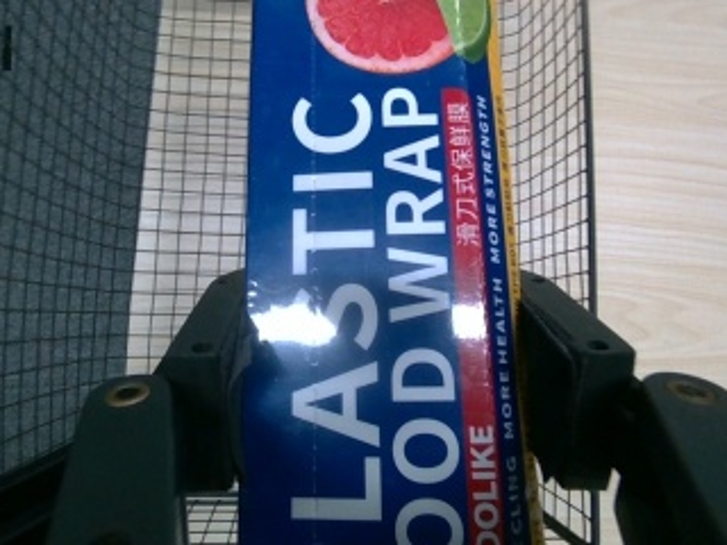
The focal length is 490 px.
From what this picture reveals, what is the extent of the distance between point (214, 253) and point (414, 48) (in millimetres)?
271

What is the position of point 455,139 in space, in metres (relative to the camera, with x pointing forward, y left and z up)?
(0.088, -0.016, 0.023)

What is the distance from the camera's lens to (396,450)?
0.257 ft

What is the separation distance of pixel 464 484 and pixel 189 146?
32.0cm

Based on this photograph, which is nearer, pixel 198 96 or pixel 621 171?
pixel 198 96

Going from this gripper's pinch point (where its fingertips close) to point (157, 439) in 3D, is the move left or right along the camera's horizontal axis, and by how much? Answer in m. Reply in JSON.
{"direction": "left", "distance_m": 0.027}

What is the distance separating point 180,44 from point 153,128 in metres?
0.065

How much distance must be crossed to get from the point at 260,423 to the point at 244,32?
34.4cm

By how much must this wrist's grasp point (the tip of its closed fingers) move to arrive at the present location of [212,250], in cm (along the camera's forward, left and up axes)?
(22.2, 10.6, 2.2)

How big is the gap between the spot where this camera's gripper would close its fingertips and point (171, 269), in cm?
25.5

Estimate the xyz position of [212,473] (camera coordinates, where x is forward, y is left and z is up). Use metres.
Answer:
(0.075, 0.024, -0.031)

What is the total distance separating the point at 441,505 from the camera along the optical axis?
77 mm

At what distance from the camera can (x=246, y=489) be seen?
0.077 m

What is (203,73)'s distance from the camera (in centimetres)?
34.5

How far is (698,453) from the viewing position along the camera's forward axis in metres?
0.060

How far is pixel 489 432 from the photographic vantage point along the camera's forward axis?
0.079 meters

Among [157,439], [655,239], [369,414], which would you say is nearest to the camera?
[157,439]

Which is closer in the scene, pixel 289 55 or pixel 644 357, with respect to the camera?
pixel 289 55

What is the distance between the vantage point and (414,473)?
78 mm

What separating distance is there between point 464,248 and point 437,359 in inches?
0.75

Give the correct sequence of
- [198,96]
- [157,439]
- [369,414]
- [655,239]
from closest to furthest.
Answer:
[157,439] < [369,414] < [198,96] < [655,239]

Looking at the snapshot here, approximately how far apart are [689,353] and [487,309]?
36.9 cm

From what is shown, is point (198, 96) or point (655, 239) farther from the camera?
point (655, 239)

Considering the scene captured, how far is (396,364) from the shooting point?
0.265ft

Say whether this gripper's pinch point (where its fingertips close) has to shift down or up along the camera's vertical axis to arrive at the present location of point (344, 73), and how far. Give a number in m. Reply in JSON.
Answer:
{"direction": "up", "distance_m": 0.043}

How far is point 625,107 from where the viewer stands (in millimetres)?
388

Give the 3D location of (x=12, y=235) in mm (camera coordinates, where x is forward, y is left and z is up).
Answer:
(597, 450, 48)
